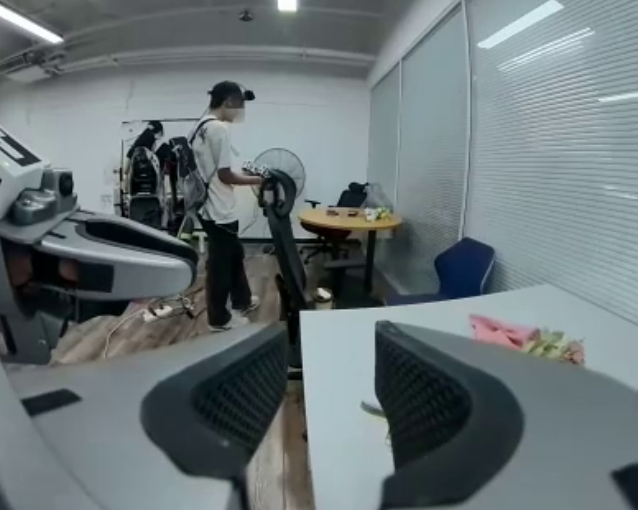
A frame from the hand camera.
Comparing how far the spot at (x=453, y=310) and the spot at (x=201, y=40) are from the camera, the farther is the spot at (x=201, y=40).
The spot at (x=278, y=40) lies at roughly 8.8 ft from the camera.
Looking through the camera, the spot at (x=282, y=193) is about 3.0 ft away.
